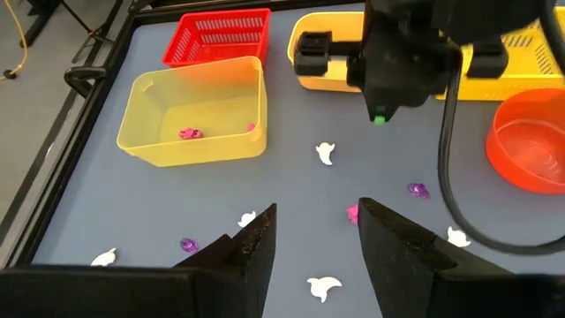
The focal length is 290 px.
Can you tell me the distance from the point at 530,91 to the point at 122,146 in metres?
0.476

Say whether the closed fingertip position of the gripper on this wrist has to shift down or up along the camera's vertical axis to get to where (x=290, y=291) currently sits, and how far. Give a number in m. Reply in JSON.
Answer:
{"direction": "down", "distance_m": 0.119}

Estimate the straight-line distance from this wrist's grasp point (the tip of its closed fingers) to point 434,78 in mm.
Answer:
149

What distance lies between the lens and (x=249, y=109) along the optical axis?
0.425 m

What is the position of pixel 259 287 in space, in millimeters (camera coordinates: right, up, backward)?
(-6, -32, -73)

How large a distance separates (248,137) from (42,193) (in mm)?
316

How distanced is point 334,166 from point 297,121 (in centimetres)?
8.6

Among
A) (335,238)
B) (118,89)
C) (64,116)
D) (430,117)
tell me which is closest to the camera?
(335,238)

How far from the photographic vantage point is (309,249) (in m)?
0.319

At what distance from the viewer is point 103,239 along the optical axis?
368 millimetres

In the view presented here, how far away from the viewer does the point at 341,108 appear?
1.308 feet

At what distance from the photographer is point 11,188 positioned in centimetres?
154.0

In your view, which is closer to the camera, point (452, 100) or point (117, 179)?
point (452, 100)

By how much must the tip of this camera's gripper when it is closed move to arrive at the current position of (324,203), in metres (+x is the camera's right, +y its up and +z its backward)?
(0.037, -0.030, -0.231)

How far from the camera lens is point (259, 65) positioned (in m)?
0.381

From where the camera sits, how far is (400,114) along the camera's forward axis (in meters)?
0.378

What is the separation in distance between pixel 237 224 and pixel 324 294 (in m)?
0.128

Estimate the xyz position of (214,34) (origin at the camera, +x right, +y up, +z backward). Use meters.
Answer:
(-0.121, 0.219, -0.486)

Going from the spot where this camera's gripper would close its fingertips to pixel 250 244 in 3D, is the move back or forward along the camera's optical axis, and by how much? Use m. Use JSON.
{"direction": "back", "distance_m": 0.042}

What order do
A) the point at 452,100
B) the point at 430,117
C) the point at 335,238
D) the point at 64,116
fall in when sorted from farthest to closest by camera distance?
the point at 64,116
the point at 430,117
the point at 335,238
the point at 452,100

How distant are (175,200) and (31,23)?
291.4cm

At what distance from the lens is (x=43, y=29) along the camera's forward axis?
2.219 metres

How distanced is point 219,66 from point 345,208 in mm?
252

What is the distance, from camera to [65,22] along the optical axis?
87.05 inches

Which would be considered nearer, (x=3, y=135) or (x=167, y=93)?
(x=167, y=93)

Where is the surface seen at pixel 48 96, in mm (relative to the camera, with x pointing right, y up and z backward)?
(-1543, 425, -1840)
